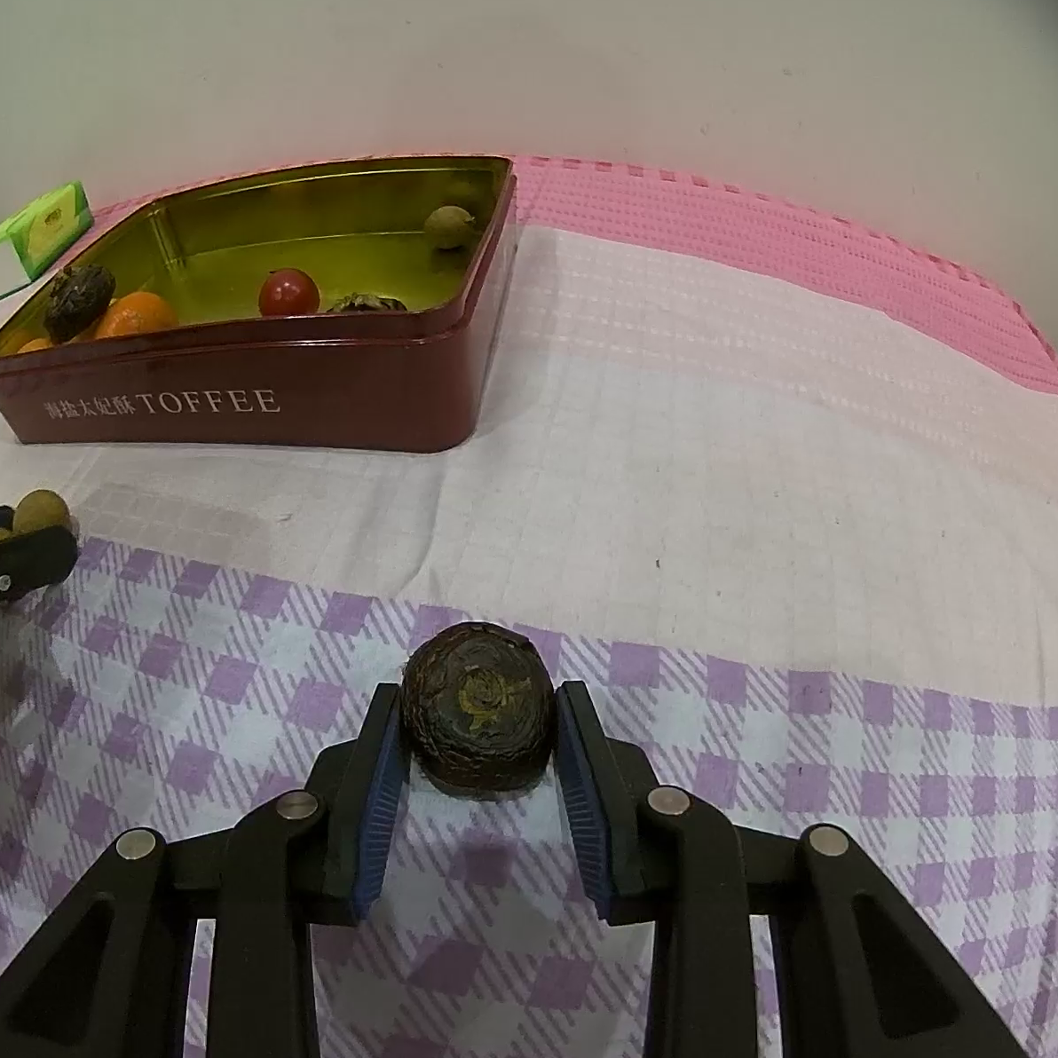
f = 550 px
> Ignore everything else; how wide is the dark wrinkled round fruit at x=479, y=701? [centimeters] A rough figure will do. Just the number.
3
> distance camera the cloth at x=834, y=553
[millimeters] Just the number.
150
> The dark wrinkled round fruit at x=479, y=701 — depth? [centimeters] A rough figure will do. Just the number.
11
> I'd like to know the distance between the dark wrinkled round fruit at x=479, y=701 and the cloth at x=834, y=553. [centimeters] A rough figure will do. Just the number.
13
